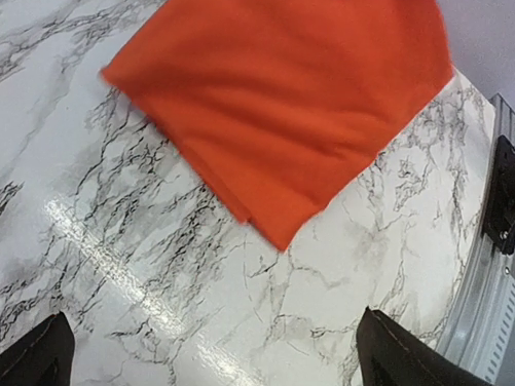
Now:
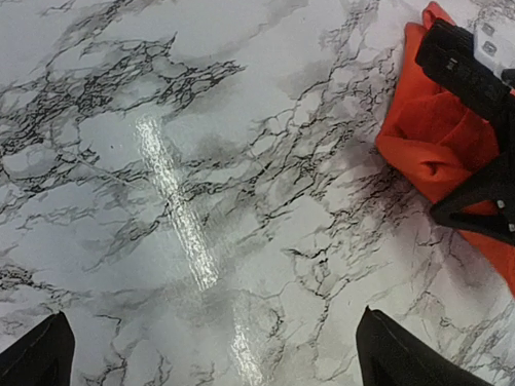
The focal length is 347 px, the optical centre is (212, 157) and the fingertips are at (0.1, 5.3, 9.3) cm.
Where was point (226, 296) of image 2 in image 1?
out of view
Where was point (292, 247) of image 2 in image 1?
[114, 331]
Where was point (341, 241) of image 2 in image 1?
[160, 308]
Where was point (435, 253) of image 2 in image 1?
[274, 275]
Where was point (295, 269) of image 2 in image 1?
[125, 348]
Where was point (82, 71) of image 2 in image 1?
out of view
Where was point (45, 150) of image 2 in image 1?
out of view
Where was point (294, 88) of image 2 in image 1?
[70, 185]
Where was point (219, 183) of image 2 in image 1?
[31, 298]
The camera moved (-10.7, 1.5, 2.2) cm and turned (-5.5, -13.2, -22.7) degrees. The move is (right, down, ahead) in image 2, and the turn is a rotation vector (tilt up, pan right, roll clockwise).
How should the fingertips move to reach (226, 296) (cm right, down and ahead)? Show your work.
Match in image 1: out of view, so can't triangulate
Depth by eye ≈ 20.5 cm
Right of the camera ≈ 0.9 cm
Down from the camera ≈ 8.6 cm
Offset = (right, down, depth) − fingertips = (0.9, 8.6, 20.5) − (0.1, 5.3, 9.3) = (0.8, 3.3, 11.2) cm
Between the fingers? no
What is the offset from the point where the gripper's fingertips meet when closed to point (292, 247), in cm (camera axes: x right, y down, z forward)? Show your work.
Match in image 1: (114, 331)
Lens distortion: too large to triangulate
Depth by eye ≈ 21.9 cm
Right of the camera ≈ 5.3 cm
Down from the camera ≈ 5.9 cm
Offset = (right, down, depth) − fingertips = (5.3, 5.9, 21.9) − (0.1, 5.3, 9.3) = (5.2, 0.6, 12.6) cm
Between the fingers? no
